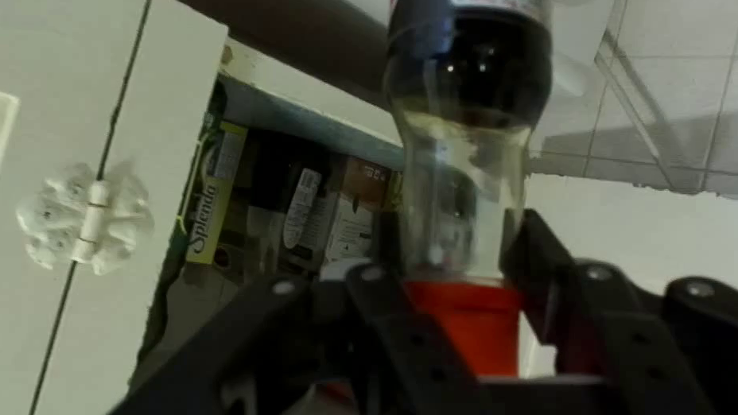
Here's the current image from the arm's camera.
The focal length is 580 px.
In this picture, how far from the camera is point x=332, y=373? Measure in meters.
Approx. 0.123 m.
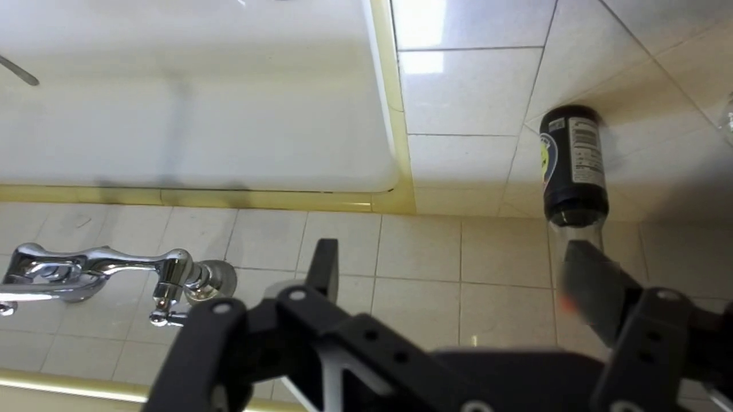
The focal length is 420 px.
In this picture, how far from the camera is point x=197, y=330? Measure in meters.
Approx. 0.099 m.
